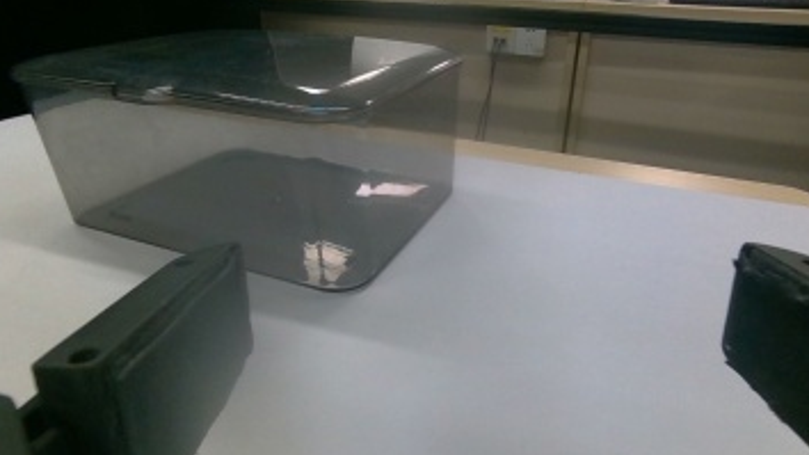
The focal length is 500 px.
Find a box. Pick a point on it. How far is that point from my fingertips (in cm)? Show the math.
Where the fingertips would meet: at (479, 254), depth ≈ 11.2 cm
Box: at (247, 152), depth ≈ 23.9 cm
Forward = object depth - fingertip depth = 23.9 - 11.2 = 12.7 cm
Right of the fingertips ≈ -10.2 cm
Down from the fingertips ≈ -4.2 cm
Distance = √(forward² + right² + down²) = √(12.7² + (-10.2)² + (-4.2)²) = 16.8 cm
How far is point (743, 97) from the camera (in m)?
1.323
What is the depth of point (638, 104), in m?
1.425
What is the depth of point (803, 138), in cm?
131.6
